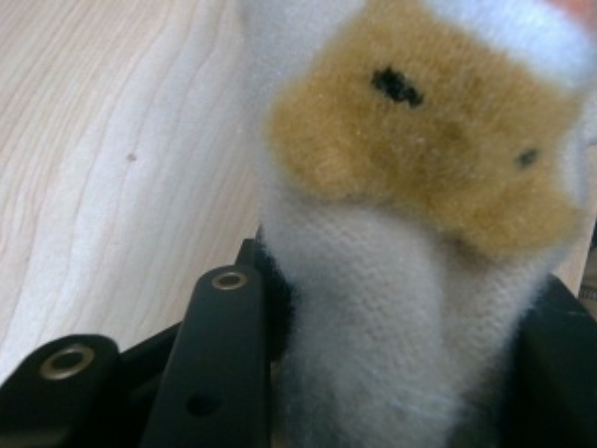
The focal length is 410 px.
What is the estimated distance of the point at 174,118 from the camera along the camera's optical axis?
7.97 inches

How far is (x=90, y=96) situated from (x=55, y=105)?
0.016 meters

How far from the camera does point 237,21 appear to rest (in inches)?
8.56

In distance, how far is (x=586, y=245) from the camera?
0.679ft

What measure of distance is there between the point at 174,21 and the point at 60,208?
0.110 meters

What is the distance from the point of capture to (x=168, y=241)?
0.619 feet

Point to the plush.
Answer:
[420,187]

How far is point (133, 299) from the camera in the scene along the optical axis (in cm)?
18.2

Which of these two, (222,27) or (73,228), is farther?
(222,27)

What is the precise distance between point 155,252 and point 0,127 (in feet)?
0.304

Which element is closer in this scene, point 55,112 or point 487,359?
point 487,359

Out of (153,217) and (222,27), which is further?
(222,27)

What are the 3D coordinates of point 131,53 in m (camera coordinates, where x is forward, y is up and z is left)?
(0.209, 0.086, 0.083)

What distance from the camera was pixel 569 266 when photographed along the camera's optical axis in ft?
0.658

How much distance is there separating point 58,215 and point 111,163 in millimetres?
32

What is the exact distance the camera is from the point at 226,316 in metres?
0.068

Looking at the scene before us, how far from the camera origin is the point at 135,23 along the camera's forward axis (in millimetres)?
213

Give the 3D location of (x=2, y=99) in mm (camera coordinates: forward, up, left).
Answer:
(198, 58, 137)
